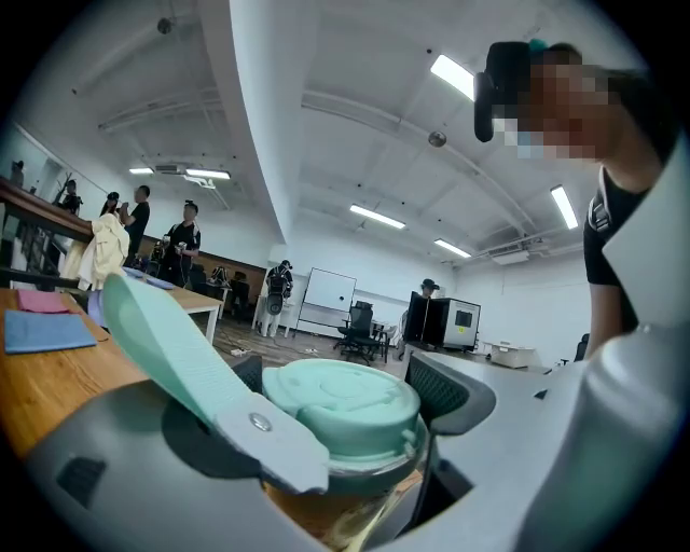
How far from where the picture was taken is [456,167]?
2048mm

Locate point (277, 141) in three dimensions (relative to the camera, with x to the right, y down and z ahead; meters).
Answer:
(-0.742, -1.571, 1.499)

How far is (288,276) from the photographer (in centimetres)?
299.8

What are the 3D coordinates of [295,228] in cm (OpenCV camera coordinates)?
(-116.4, -124.6, 398.0)

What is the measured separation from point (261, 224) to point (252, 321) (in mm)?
2404

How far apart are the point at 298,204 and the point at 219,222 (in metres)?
2.136

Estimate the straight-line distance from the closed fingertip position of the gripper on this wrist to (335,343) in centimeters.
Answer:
380.2

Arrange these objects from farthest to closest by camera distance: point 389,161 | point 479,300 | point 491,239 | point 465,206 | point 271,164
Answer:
point 479,300, point 491,239, point 465,206, point 389,161, point 271,164

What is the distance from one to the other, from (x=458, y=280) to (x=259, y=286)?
5.939 meters

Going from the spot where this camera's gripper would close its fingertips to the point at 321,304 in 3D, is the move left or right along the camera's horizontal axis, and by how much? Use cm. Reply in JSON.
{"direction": "left", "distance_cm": 48.8}

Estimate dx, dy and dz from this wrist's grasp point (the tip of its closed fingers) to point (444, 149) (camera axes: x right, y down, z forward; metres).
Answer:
(1.532, -1.962, 1.711)

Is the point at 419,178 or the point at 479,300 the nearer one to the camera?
the point at 419,178

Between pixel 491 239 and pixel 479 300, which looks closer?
pixel 491 239

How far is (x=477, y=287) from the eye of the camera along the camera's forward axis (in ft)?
13.251

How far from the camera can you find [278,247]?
379.8 centimetres

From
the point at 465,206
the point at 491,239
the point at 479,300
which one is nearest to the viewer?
the point at 465,206

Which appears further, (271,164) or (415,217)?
(415,217)

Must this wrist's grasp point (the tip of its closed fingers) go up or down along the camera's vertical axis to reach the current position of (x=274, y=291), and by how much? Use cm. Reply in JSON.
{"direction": "down", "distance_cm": 22.4}

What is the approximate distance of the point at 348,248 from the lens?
13.830 feet

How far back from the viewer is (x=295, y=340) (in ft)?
10.432

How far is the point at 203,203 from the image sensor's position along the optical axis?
339.9 centimetres

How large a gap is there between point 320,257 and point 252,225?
6.360 ft

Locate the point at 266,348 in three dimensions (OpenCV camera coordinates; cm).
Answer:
(-119.4, 115.4, 234.8)

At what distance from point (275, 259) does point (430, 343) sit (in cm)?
356.2

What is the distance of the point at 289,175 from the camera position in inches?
93.46

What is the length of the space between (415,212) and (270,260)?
3.659 meters

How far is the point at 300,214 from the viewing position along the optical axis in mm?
4039
